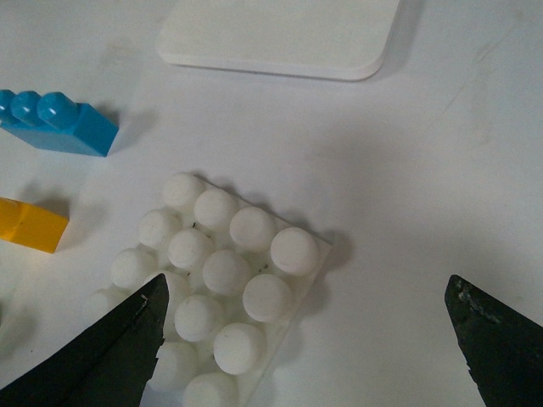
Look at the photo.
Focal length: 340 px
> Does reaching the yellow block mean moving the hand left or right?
Left
